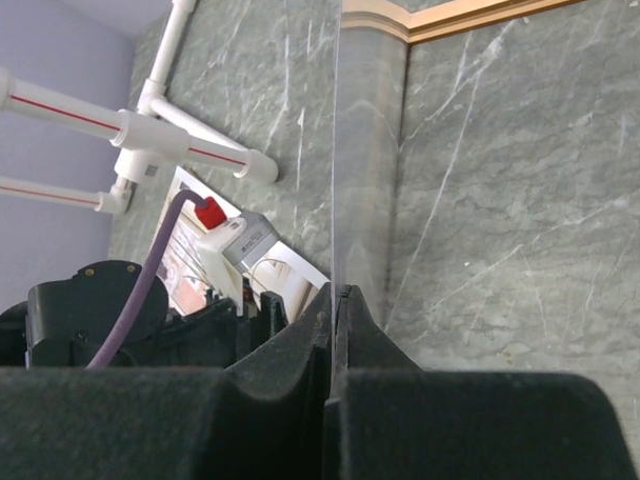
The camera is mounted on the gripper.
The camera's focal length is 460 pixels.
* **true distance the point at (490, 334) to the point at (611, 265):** 99 mm
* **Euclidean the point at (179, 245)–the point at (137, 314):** 433 mm
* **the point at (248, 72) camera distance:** 621 mm
